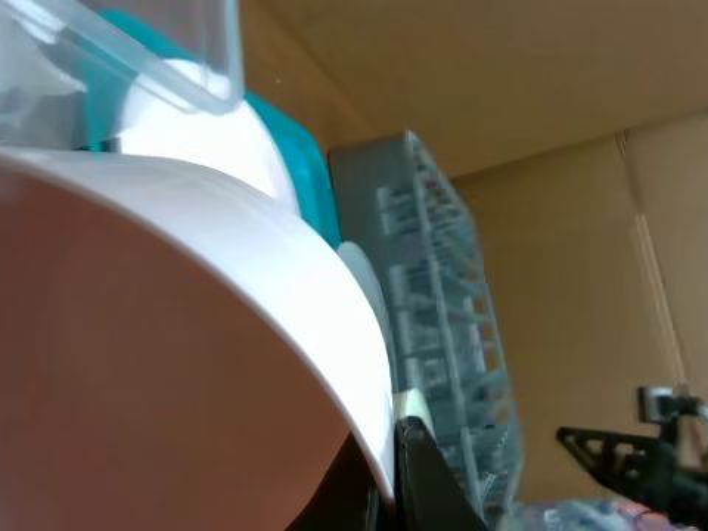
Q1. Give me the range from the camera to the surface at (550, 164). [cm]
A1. around 111.8 centimetres

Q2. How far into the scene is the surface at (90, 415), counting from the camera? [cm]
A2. around 12.7 centimetres

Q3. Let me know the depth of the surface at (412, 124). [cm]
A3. around 84.0 centimetres

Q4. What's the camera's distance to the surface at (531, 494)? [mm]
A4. around 1038 millimetres

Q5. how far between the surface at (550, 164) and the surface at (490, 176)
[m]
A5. around 0.146 metres

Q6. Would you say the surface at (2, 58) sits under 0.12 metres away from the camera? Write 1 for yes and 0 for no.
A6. 0

